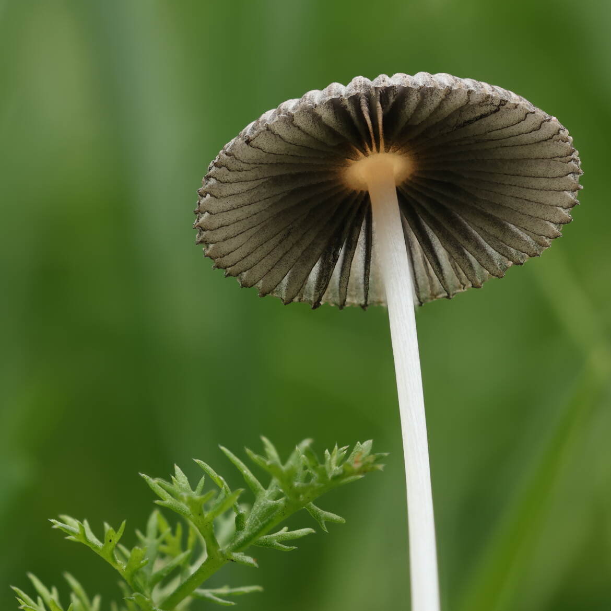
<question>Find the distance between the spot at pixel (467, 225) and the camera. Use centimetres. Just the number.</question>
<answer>5.9</answer>
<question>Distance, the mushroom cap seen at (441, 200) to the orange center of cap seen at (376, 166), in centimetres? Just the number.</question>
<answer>0.7</answer>
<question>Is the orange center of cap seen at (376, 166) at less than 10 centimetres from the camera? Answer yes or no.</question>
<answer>Yes.</answer>
